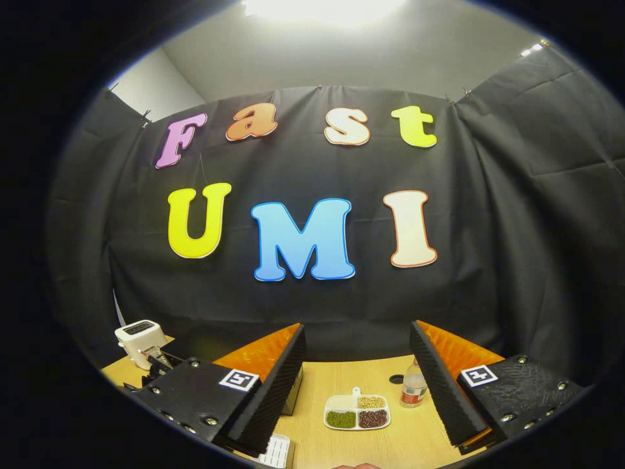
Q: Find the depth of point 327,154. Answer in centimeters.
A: Roughly 70.9 centimeters.
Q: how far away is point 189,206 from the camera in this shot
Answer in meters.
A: Roughly 0.708 meters.
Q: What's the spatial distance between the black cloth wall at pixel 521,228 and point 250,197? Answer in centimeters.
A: Roughly 96.4 centimeters.
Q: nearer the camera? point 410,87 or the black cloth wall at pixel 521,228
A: The black cloth wall at pixel 521,228.
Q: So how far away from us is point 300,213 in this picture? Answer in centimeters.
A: Roughly 69.7 centimeters.
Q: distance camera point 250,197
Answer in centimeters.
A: Roughly 71.4 centimeters.
